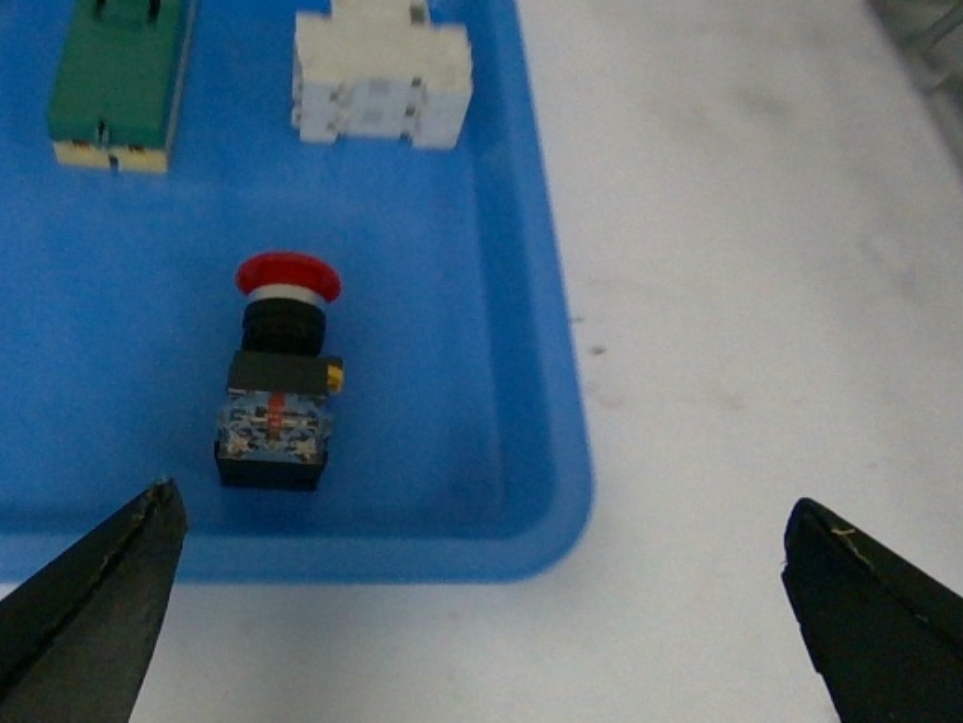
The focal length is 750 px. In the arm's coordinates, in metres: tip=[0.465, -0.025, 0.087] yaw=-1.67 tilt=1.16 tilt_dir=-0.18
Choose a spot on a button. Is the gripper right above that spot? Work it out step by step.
Button: at (282, 381)
Spot straight below the gripper: (329, 704)
Offset right in the picture ~ -0.027 m
Offset up in the picture ~ 0.086 m
Picture right, in the arm's axes = (cos(yaw), sin(yaw)) = (cos(-1.67), sin(-1.67)) = (-0.099, -0.995)
Picture up, in the arm's axes = (-sin(yaw), cos(yaw)) = (0.995, -0.099)
Move = offset right * picture right + offset up * picture up = -0.027 * (-0.099, -0.995) + 0.086 * (0.995, -0.099) = (0.088, 0.018) m
New position = tip + move = (0.465, -0.025) + (0.088, 0.018) = (0.553, -0.007) m
Distance to move = sqrt(0.088**2 + 0.018**2) = 0.090 m
Lined up (within 0.02 m)? 0.090 >= 0.02, so no
